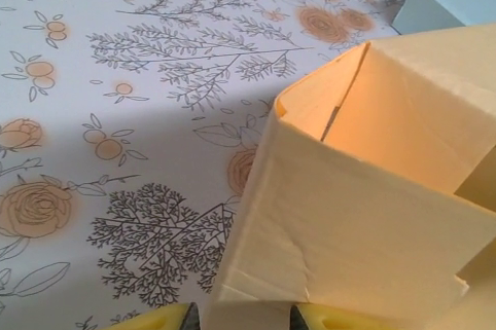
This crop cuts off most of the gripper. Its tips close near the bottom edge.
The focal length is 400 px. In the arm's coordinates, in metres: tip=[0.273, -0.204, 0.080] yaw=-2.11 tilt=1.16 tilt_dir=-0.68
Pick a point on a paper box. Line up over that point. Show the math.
Paper box: pixel (369, 206)
Spot straight below the gripper: (246, 321)
Offset right in the picture ~ 0.009 m
Offset up in the picture ~ 0.008 m
Picture right, in the arm's axes = (cos(yaw), sin(yaw)) = (cos(-2.11), sin(-2.11)) = (-0.513, -0.858)
Picture up, in the arm's axes = (-sin(yaw), cos(yaw)) = (0.858, -0.513)
Move = offset right * picture right + offset up * picture up = 0.009 * (-0.513, -0.858) + 0.008 * (0.858, -0.513) = (0.002, -0.012) m
New position = tip + move = (0.273, -0.204) + (0.002, -0.012) = (0.275, -0.216) m
Distance to move = sqrt(0.002**2 + (-0.012)**2) = 0.012 m
Lined up before the move (within 0.02 m)? 0.012 < 0.02, so yes
